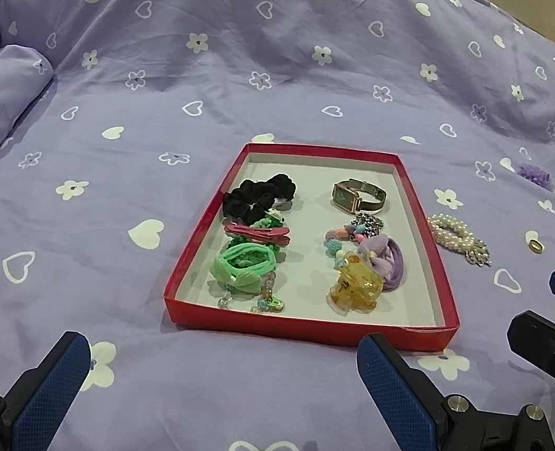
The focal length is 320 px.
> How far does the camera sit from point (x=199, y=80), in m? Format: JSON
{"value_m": 0.537}
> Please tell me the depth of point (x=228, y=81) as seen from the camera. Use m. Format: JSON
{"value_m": 0.545}
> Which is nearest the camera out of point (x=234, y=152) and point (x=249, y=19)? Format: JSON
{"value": "point (x=234, y=152)"}
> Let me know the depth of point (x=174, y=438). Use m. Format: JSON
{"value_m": 0.145}
